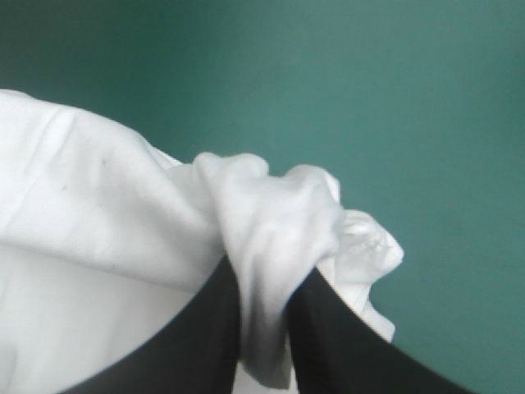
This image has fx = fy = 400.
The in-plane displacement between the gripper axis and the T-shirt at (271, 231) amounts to zero inches right and one inch up.
